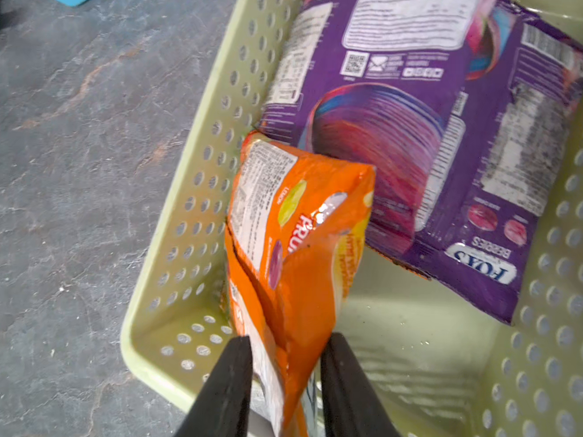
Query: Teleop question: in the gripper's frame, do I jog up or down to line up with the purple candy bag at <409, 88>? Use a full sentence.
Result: In the gripper's frame, pointing straight at the purple candy bag at <409, 88> requires the gripper to move up.
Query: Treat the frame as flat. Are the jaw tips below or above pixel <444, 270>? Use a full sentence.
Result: In the frame, the jaw tips are below pixel <444, 270>.
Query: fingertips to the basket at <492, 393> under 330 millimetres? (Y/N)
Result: Y.
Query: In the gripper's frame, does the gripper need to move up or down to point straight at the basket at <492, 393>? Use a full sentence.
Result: To aim directly at the basket at <492, 393>, the end effector must shift, in its own frame, down.
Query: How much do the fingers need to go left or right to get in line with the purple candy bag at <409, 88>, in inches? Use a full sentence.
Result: The lateral offset of the purple candy bag at <409, 88> from the gripper fingertips is 2.2 inches to the right.
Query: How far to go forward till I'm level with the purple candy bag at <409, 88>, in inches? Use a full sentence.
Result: The approach-axis offset between the TCP and the purple candy bag at <409, 88> is 3.2 inches.
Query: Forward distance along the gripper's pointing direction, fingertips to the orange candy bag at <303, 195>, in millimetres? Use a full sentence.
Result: Projected onto the approach axis, the distance from the fingertips to the orange candy bag at <303, 195> comes to 34 millimetres.
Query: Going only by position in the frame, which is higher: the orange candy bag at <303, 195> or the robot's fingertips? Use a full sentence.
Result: The orange candy bag at <303, 195> is higher in the frame.
